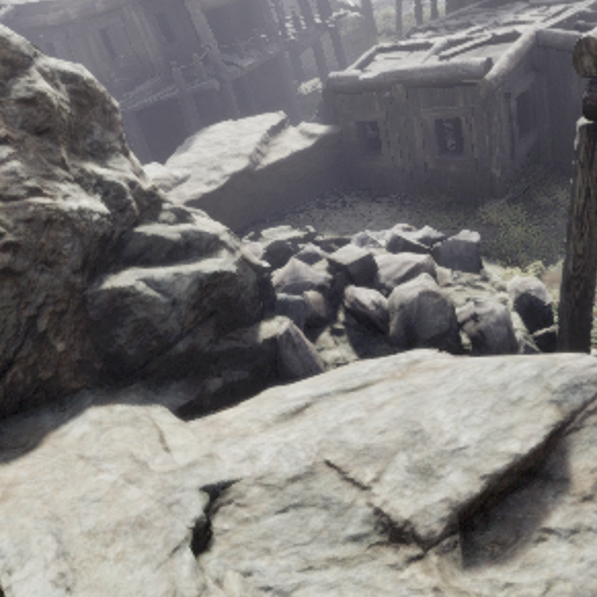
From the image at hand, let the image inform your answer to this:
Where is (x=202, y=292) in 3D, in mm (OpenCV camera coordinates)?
(-1194, -58, 8466)

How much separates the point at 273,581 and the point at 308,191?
13.4 meters

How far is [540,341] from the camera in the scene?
942 cm

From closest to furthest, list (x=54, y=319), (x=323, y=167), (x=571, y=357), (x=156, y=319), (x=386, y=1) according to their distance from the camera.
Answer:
(x=571, y=357) < (x=54, y=319) < (x=156, y=319) < (x=323, y=167) < (x=386, y=1)

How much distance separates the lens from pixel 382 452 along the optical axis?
604 cm

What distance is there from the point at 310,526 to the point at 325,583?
557 mm

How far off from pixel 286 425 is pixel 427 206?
9.92 meters

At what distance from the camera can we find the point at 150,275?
8.19m

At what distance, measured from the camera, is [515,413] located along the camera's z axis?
6.03m

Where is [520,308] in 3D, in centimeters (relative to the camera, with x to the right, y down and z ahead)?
(346, 18, 995)

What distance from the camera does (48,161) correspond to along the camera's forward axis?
7541 mm

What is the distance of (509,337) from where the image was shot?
900 centimetres

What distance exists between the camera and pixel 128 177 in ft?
29.5

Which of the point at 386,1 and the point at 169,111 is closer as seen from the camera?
the point at 169,111

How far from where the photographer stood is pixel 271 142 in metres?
16.9

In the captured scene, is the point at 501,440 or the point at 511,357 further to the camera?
the point at 511,357

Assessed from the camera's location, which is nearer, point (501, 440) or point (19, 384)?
point (501, 440)

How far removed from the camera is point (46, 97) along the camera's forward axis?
7629mm

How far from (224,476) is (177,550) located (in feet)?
3.41

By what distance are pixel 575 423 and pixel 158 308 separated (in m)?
4.85

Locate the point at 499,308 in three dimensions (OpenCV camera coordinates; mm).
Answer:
(2907, 164, 9225)

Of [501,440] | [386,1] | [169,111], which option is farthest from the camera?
[386,1]

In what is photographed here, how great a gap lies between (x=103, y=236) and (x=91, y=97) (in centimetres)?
203
